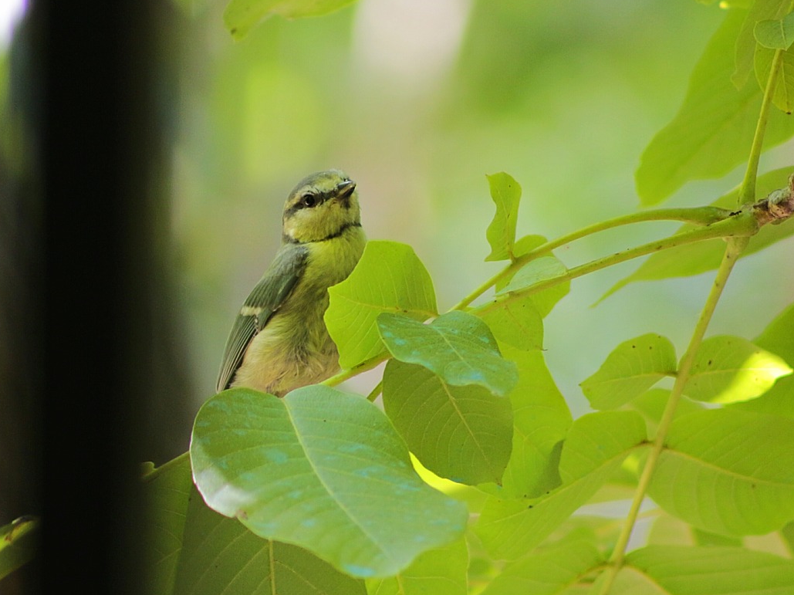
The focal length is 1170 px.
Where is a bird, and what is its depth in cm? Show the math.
Location: (297, 292)
Opposite edges: (261, 390), (342, 171)
Size in the image = √((342 − 261)² + (390 − 171)²) = 233 px
Real size ≈ 8.4 cm
Depth = focal length × real size ÷ size in the image = 1170 × 8.4 ÷ 233 = 42.2 cm
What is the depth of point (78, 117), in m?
0.429
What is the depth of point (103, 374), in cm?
42.4
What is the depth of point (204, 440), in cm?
23.3
